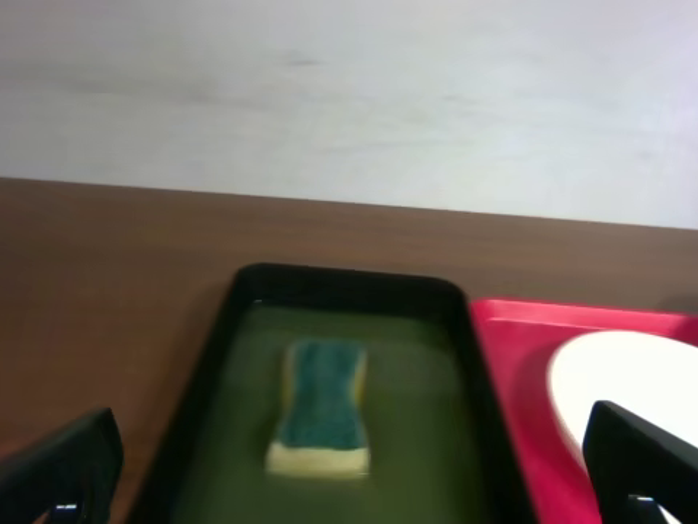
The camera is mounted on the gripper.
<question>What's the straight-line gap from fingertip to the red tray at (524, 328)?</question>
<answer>34.8 cm</answer>
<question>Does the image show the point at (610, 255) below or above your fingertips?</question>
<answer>above</answer>
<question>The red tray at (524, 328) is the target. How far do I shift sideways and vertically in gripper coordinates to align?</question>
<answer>14.6 cm right, 15.9 cm down</answer>
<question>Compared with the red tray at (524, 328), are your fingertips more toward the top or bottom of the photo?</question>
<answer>bottom</answer>
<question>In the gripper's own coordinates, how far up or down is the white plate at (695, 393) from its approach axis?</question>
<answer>17.1 cm down</answer>
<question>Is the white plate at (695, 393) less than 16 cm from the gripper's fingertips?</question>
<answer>no</answer>
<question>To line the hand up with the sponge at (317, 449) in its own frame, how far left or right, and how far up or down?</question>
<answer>2.0 cm left, 13.2 cm down</answer>
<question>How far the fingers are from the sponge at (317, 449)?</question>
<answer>17.6 cm</answer>
